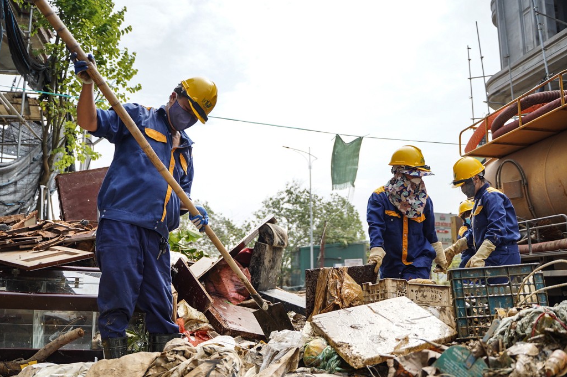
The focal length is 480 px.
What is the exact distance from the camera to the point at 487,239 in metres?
5.03

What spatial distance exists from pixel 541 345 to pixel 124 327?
2.39 meters

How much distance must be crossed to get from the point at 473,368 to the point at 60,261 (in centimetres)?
367

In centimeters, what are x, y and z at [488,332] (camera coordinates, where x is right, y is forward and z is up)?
(112, 268, -79)

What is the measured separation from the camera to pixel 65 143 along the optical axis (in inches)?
479

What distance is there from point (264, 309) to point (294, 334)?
3.45ft

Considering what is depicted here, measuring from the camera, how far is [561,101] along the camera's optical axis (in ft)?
20.2

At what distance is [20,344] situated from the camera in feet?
13.1

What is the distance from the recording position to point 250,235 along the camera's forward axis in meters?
6.39

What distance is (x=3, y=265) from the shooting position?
4431 mm

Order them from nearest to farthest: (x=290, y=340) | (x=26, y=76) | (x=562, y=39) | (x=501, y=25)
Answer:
1. (x=290, y=340)
2. (x=26, y=76)
3. (x=562, y=39)
4. (x=501, y=25)

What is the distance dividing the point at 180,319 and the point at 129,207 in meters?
1.88

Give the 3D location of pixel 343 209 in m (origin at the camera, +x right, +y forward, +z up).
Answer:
(4.16, 33.75, -1.46)

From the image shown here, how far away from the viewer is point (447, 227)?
30972mm

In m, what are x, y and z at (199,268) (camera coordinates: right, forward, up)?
(-1.03, 5.91, -0.97)

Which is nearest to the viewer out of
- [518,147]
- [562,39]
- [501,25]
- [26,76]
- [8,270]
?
[8,270]

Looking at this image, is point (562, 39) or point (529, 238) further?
point (562, 39)

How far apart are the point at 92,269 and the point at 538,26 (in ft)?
45.4

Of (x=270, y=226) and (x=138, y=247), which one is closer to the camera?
(x=138, y=247)

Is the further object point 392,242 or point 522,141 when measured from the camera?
point 522,141

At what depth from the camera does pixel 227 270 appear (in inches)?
234

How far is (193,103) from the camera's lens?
3.48 meters

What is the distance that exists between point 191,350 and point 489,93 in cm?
1544
